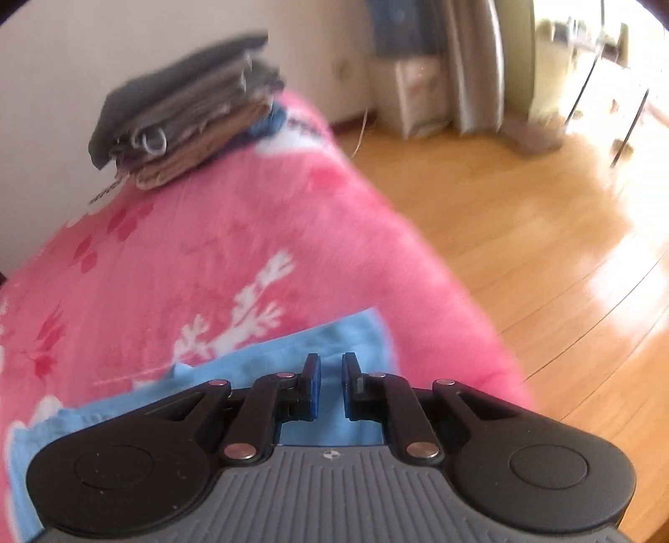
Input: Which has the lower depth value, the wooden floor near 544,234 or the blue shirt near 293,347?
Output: the blue shirt
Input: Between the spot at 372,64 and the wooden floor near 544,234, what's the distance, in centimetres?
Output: approximately 98.3 centimetres
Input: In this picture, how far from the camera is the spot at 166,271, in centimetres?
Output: approximately 27.1 centimetres
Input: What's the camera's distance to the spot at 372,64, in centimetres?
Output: approximately 108.9 centimetres
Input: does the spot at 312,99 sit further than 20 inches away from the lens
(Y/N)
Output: Y
